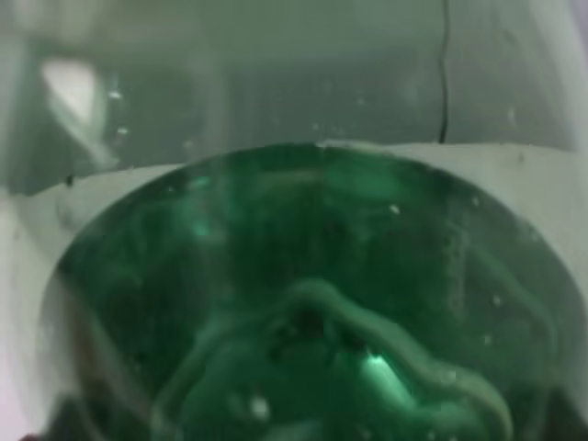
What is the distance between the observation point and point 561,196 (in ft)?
1.156

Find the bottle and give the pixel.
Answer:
[303, 276]

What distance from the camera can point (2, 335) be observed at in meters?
0.281
